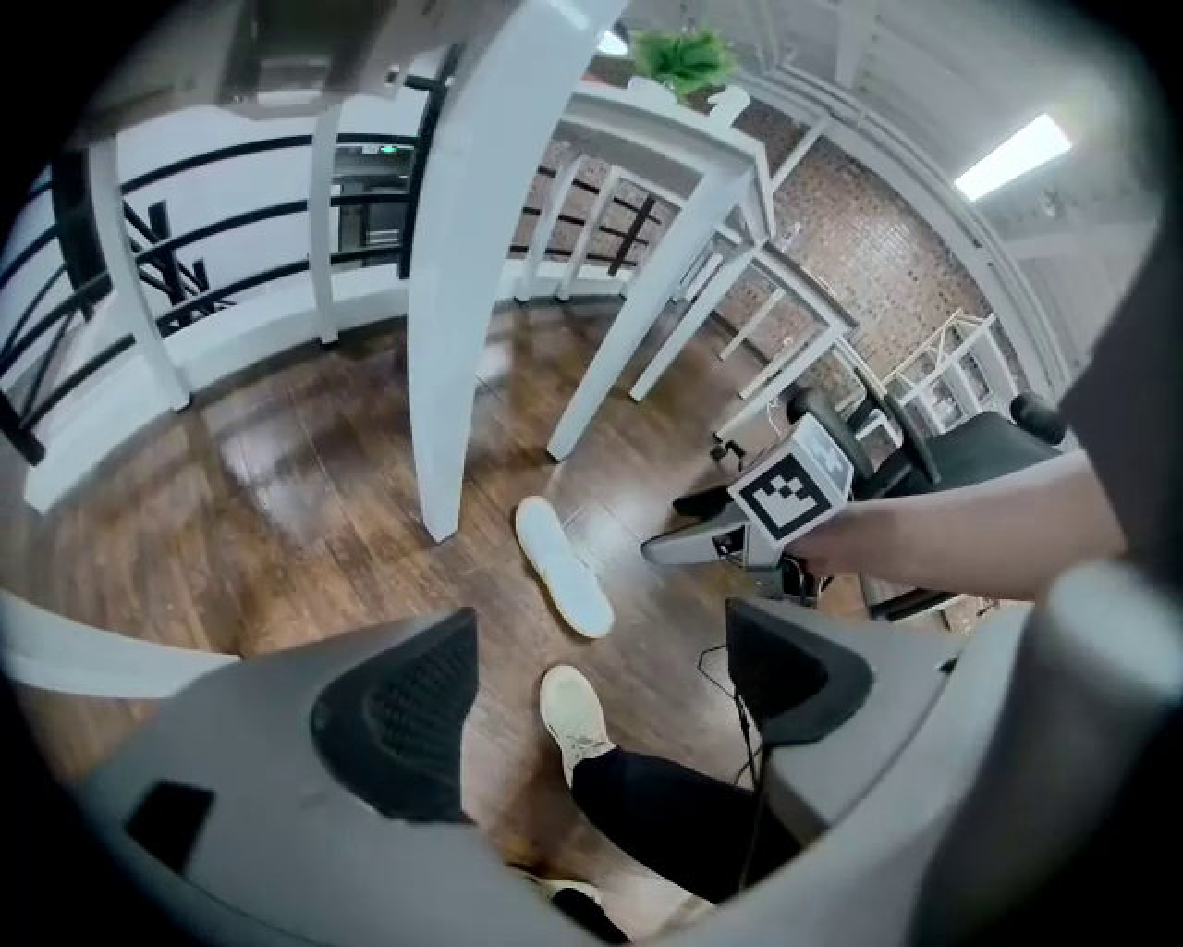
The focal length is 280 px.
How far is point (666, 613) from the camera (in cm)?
68.9
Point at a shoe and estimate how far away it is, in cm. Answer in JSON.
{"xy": [568, 705], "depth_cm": 44.9}
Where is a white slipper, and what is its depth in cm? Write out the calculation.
Pixel: (573, 587)
Edge pixels: (522, 502), (602, 635)
Span in the image = √((602 − 522)² + (635 − 502)²) = 155 px
Physical span ≈ 35.8 cm
Distance = focal length × physical span ÷ span in the image = 280 × 35.8 ÷ 155 = 64.7 cm
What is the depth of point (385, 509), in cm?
52.2
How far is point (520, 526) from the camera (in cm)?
63.0
